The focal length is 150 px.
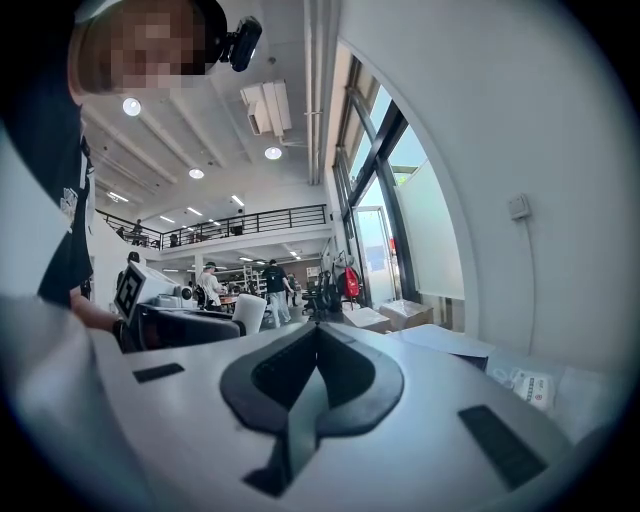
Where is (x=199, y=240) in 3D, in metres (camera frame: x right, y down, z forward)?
(-4.985, -0.475, 5.285)

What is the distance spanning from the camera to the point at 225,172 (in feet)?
16.608

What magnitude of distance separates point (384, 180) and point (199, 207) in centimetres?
693.2

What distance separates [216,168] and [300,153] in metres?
3.485

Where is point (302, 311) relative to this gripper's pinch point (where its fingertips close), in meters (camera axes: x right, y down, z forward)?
(-0.498, 1.669, 4.073)

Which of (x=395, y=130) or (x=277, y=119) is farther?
(x=277, y=119)

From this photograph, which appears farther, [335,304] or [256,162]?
[256,162]

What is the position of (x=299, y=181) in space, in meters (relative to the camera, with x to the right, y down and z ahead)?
(-0.774, -2.669, 5.389)

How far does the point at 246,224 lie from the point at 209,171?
2.882 metres

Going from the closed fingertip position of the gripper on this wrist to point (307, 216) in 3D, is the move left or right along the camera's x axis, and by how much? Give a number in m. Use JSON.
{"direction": "left", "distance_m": 0.437}

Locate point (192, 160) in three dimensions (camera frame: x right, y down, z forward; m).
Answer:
(-4.560, -3.277, 3.948)

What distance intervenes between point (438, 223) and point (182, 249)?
308.50 inches

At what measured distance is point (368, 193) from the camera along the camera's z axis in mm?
2736

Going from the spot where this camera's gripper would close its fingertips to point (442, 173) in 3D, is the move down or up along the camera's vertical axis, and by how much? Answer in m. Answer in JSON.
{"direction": "up", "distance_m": 0.496}

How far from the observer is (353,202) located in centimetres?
316.1

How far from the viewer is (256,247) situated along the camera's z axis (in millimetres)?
5345

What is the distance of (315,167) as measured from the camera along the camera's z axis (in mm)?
4860

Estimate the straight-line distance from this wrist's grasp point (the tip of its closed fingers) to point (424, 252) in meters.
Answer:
1.662

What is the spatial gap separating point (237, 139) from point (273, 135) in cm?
122.3

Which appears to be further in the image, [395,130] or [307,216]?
[307,216]

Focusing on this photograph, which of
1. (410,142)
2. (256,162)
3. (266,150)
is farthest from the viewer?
(256,162)

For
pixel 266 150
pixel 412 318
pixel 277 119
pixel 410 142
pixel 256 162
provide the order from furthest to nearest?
pixel 256 162, pixel 266 150, pixel 277 119, pixel 410 142, pixel 412 318

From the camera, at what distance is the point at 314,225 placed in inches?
204.24

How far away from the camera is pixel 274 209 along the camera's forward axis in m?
5.342

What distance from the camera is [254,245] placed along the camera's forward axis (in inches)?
202.37

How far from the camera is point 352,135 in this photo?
308.3cm

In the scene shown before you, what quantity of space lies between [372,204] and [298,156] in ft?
11.761
